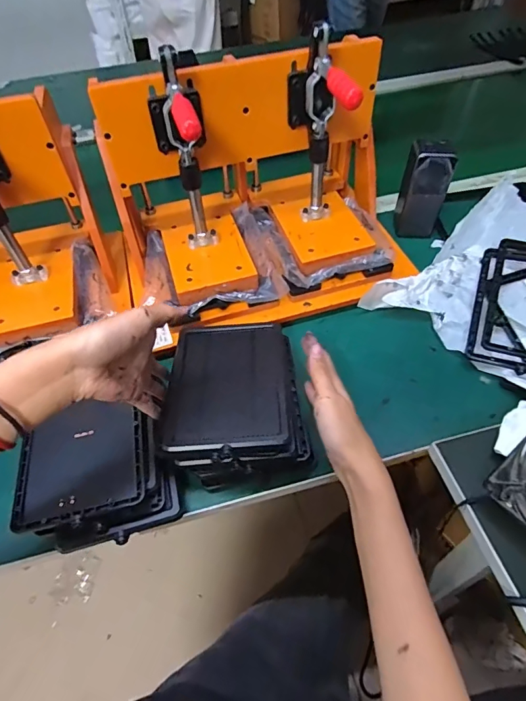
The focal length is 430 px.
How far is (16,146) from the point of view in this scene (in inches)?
18.18

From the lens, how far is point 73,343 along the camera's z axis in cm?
31.0

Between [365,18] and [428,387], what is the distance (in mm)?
1987

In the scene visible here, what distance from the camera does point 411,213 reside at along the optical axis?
63.7 cm

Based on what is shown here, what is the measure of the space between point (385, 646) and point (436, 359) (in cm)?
31.5

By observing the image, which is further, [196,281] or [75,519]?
[196,281]

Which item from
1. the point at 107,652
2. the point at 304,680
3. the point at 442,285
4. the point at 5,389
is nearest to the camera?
the point at 5,389

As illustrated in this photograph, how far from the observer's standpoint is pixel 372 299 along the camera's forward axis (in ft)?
1.83

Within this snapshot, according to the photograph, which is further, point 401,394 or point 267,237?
point 267,237

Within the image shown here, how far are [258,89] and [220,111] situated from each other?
0.161 ft

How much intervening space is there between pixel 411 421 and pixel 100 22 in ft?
8.29

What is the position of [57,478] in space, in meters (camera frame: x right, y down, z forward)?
(-0.196, 0.122, 0.412)

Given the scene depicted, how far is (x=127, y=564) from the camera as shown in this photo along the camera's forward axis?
3.583 ft

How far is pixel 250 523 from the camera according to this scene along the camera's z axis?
108.1 cm

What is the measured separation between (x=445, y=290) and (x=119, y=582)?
1.02 meters

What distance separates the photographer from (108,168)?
51.1 cm

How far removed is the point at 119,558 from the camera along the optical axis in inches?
43.26

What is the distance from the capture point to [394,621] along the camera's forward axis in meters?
0.32

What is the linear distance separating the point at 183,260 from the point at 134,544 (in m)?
0.85

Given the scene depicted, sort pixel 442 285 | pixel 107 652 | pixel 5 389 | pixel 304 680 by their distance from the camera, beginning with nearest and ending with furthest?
pixel 5 389, pixel 304 680, pixel 442 285, pixel 107 652

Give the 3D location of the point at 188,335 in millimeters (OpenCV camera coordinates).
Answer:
(-85, -18, 495)

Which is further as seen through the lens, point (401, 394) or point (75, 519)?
point (401, 394)

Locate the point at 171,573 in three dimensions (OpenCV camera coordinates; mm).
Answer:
(-229, 556, 1079)
